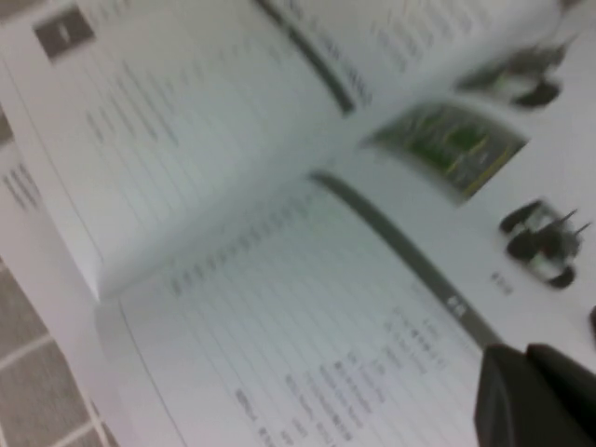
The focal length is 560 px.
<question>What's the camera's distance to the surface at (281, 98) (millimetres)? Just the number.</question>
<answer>288</answer>
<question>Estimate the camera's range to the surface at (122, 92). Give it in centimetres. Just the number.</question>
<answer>30.9</answer>
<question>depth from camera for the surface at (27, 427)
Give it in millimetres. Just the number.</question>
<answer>245</answer>
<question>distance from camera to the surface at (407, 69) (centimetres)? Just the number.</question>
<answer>28.5</answer>
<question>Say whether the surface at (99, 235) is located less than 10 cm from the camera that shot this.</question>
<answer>No.</answer>
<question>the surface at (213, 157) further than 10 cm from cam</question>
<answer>Yes.</answer>
